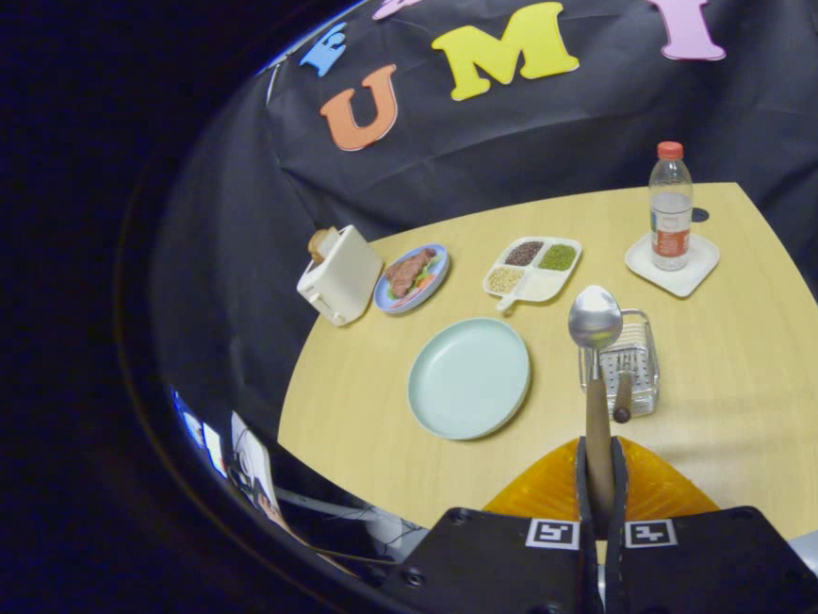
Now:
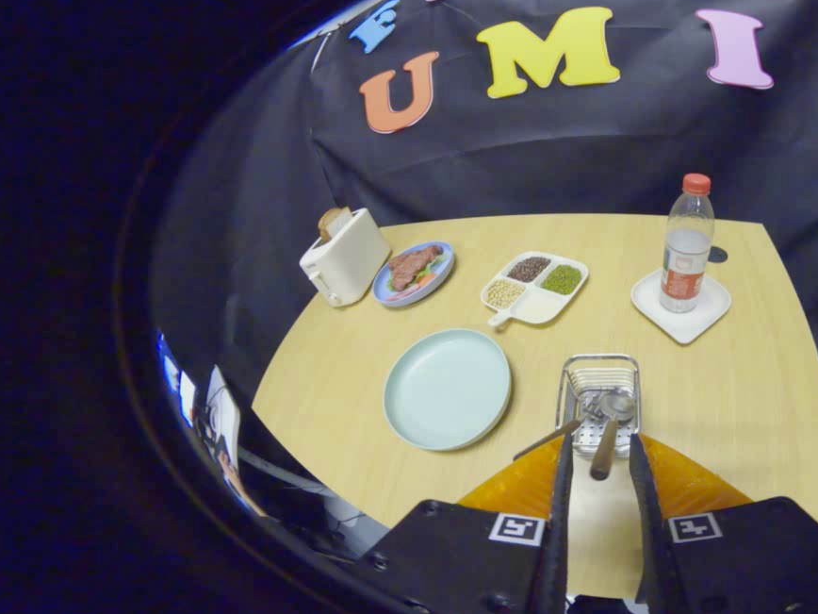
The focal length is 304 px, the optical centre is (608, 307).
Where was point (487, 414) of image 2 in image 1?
[512, 396]
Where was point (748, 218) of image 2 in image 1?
[723, 179]
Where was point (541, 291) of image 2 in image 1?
[540, 272]
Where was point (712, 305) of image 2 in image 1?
[703, 258]
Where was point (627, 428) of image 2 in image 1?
[648, 382]
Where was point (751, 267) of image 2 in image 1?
[733, 222]
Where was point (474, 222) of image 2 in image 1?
[460, 220]
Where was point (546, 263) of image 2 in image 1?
[539, 246]
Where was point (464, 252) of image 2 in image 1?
[457, 249]
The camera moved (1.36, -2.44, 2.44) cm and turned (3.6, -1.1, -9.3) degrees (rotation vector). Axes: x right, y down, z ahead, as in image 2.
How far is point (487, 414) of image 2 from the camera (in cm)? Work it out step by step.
In image 1: (512, 396)
Lens distortion: too large to triangulate
Estimated depth ~ 33.5 cm
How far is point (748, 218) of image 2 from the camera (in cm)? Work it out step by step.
In image 1: (723, 179)
Lens distortion: too large to triangulate
Estimated depth ~ 73.7 cm
